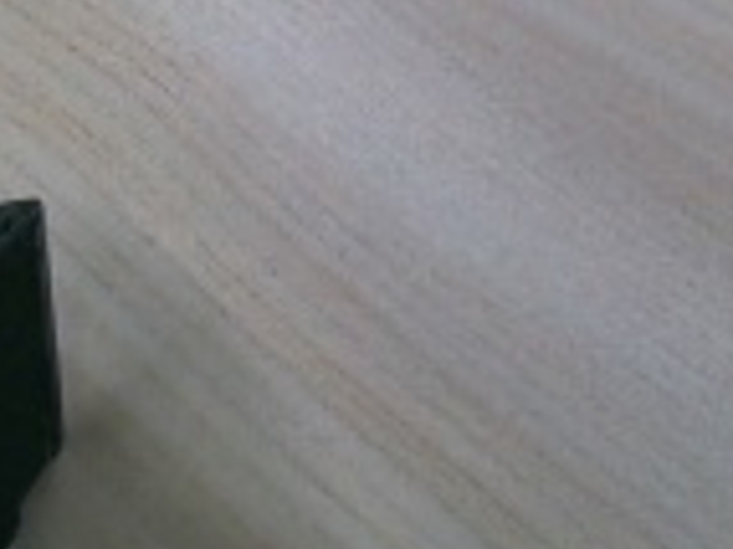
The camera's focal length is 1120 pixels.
**Question:** How far does the spot at [392, 64] lie from the point of view of this shot (cm)? Number only.
**Answer:** 11.5

**Question:** Please determine how far apart the spot at [166, 74] and the spot at [684, 192] are. [cm] Number only.
**Answer:** 5.4

**Question:** The spot at [166, 74] — depth (cm)? Number only.
**Answer:** 11.6

**Question:** Camera distance of the spot at [704, 146] (cm)? Number only.
**Answer:** 10.8

**Question:** Give the 3D distance separating the spot at [135, 259] and the spot at [381, 182]. [cm] Number only.
**Answer:** 2.5

**Question:** What's the spatial distance between the spot at [392, 64] and the spot at [704, 146] (cm)? Number only.
**Answer:** 3.3

